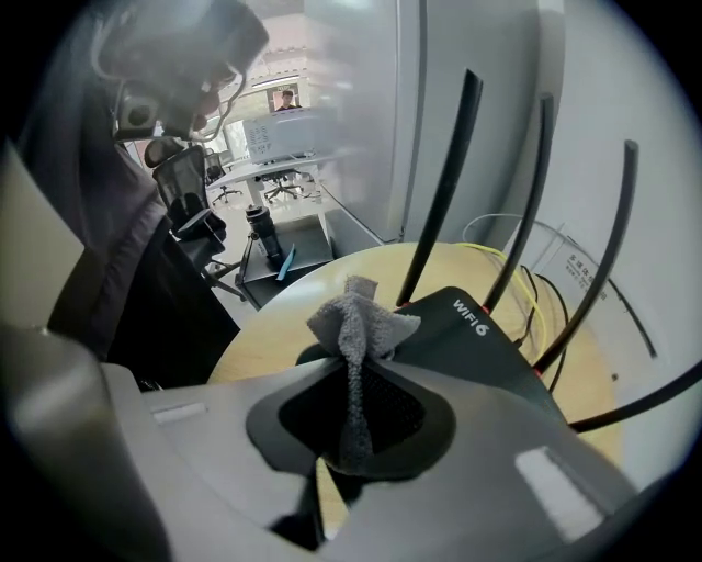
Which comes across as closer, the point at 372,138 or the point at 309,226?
the point at 372,138

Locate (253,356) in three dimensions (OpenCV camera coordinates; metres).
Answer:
(-0.109, 0.086, 0.157)

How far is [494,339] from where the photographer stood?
0.11m

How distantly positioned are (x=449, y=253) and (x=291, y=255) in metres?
0.54

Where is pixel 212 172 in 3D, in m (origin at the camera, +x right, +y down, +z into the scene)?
(-2.774, -2.091, 2.356)

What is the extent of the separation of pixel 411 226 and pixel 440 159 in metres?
0.15

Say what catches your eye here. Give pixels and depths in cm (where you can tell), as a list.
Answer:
- black router (477, 346): 11.3 cm
- office chair (181, 177)
- round wooden table (275, 319): 18.8 cm
- grey cloth (353, 330): 10.3 cm
- dark sleeve (100, 254)

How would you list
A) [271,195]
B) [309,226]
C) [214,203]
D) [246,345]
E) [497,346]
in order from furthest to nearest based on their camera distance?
[214,203]
[271,195]
[309,226]
[246,345]
[497,346]

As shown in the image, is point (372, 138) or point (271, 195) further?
point (271, 195)

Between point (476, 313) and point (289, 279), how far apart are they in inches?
22.56

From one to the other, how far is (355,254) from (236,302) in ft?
3.95

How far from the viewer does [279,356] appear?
0.16 metres

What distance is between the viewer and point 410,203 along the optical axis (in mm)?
302

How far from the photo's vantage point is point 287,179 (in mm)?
2500

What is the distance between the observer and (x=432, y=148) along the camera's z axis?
23.3cm

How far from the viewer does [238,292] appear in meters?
1.06

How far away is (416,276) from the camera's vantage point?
0.470 feet

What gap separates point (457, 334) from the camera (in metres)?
0.12
